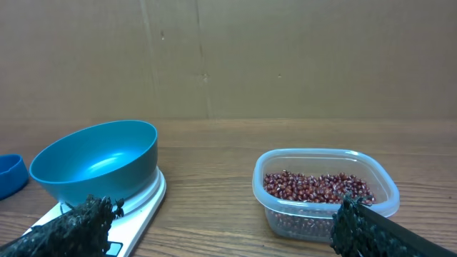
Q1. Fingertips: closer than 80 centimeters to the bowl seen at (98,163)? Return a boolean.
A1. True

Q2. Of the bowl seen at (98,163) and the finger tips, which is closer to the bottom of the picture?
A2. The finger tips

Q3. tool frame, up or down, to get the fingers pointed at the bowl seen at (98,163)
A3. Down

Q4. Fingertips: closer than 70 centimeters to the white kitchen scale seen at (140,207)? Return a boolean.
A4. True

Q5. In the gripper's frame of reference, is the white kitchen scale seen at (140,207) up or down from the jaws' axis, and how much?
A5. 16.6 centimeters down

